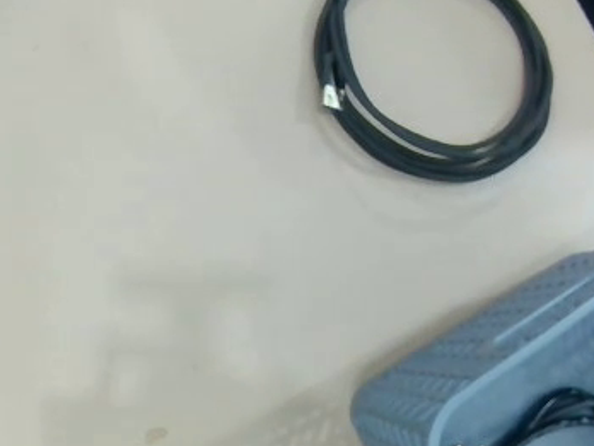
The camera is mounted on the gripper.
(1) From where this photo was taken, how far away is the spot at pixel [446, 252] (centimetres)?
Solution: approximately 36.8 cm
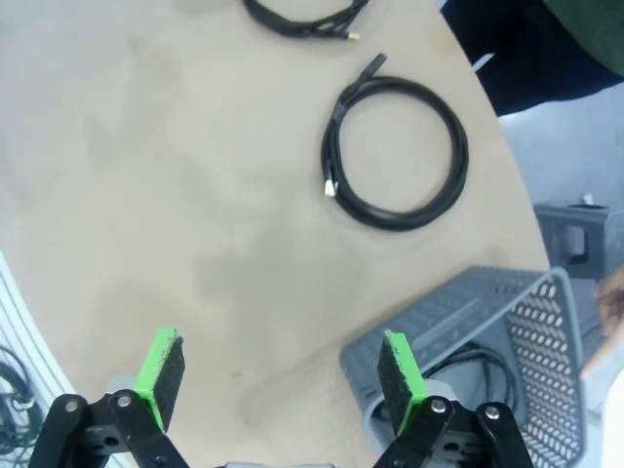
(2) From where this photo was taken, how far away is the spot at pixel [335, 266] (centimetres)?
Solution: approximately 35.6 cm
